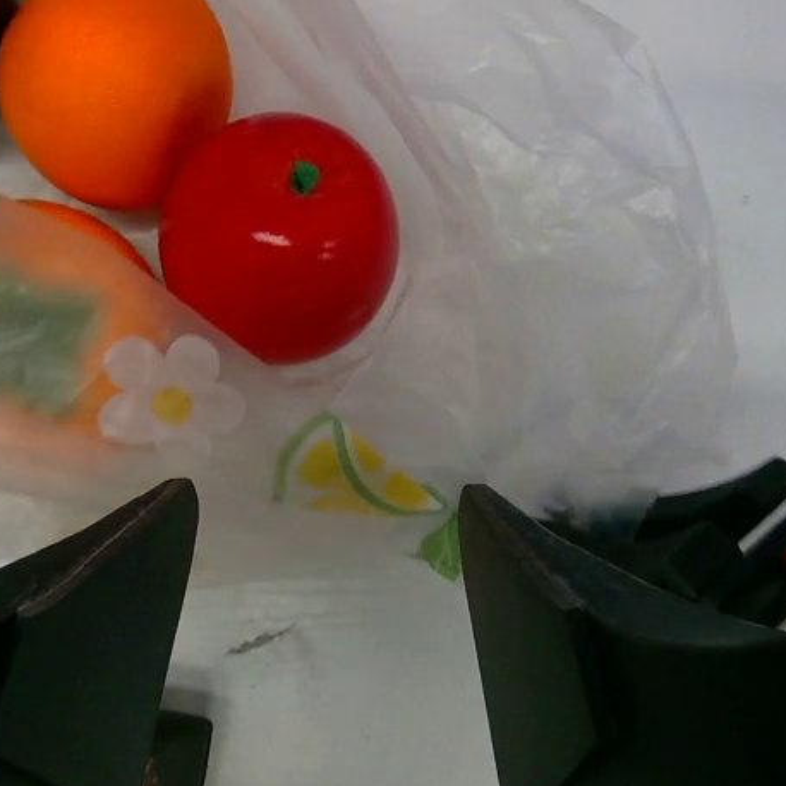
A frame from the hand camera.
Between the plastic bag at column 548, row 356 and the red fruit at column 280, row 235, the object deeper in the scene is the plastic bag.
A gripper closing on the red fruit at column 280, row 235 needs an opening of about 0.07 meters.
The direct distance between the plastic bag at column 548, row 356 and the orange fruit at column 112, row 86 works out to 0.19 meters.
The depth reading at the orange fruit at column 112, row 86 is 0.19 meters.
